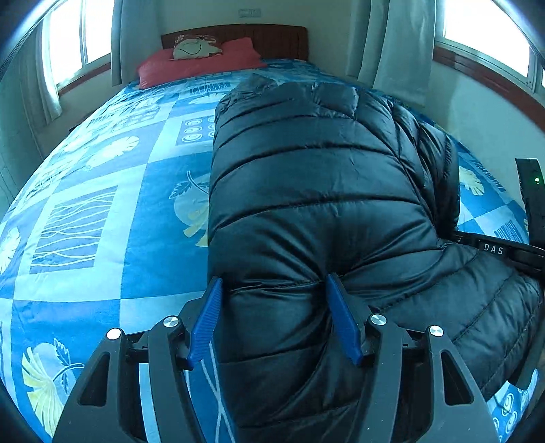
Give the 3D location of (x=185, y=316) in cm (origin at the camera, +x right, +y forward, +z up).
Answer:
(-3.8, 7.9, -3.8)

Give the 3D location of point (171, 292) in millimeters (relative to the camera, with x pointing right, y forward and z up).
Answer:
(-89, 158, -57)

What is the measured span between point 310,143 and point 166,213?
0.17 m

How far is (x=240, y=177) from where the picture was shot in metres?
0.15

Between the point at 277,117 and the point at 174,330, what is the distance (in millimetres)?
182

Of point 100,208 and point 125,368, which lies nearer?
point 125,368

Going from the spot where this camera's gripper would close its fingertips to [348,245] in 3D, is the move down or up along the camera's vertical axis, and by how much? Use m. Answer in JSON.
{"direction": "up", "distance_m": 0.023}

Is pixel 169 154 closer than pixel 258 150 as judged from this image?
No

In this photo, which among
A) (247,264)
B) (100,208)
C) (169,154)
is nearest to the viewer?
(247,264)

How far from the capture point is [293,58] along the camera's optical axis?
50.69 inches

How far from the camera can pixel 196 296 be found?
159mm

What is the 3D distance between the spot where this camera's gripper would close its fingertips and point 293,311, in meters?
0.03

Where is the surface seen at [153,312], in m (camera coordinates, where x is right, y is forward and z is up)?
(-0.101, 0.143, -0.071)

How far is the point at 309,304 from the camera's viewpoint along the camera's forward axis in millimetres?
109

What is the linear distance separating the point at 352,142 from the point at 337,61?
1306mm

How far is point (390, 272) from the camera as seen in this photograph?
0.403 ft

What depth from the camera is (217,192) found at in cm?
15.6

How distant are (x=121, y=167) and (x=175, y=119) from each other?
0.20 metres

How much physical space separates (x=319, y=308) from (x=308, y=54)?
1908 mm

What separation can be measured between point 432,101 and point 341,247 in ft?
2.51

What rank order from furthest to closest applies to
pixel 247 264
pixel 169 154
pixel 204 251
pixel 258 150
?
1. pixel 169 154
2. pixel 204 251
3. pixel 258 150
4. pixel 247 264

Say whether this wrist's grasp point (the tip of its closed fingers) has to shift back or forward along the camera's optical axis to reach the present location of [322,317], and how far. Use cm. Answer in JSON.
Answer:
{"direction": "back", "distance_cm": 2.3}

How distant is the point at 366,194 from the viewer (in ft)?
0.45

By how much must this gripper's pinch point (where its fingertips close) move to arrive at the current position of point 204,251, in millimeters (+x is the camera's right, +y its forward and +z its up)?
(-66, 58, 11)

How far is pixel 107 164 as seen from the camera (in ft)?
0.95

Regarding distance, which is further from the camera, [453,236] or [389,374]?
[453,236]

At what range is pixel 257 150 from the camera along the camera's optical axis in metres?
0.16
